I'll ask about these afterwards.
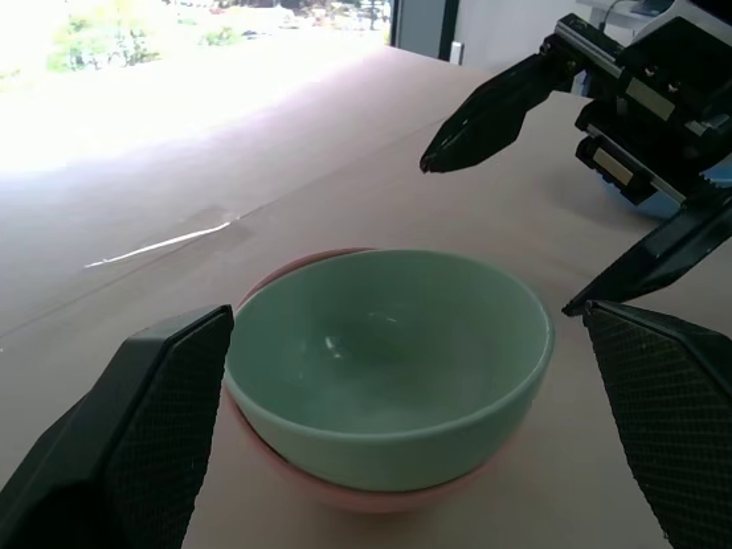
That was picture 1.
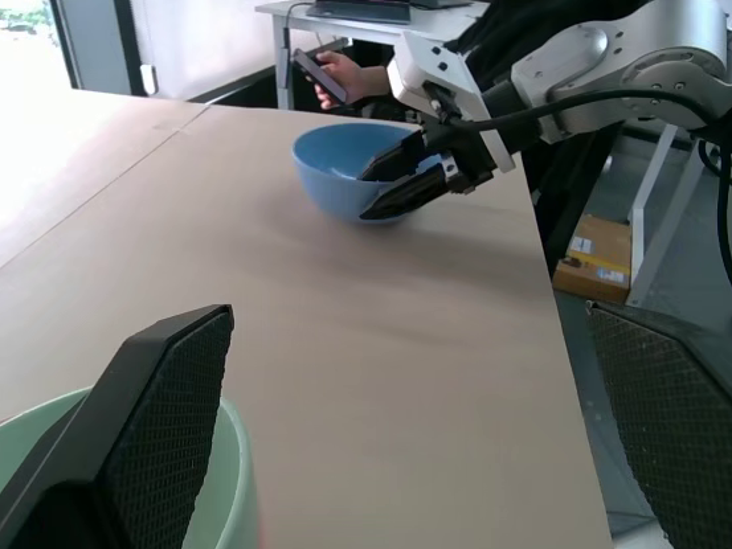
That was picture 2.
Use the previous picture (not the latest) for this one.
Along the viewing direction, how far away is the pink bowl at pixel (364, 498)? 17.9 centimeters
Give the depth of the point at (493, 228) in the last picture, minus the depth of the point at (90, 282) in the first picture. 9.2 centimeters
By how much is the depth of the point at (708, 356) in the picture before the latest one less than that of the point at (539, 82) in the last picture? 25.3 centimeters
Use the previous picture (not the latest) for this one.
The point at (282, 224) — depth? 40.2 centimeters
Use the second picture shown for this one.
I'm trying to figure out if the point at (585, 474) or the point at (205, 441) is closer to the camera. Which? the point at (205, 441)
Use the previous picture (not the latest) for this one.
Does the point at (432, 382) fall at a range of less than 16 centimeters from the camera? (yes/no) no
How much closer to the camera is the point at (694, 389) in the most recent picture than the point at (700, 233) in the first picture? 11.4 centimeters
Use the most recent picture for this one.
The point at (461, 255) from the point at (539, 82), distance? 13.4 centimeters
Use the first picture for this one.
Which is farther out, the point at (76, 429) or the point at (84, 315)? the point at (84, 315)
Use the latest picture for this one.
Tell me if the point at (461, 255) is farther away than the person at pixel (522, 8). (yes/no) no
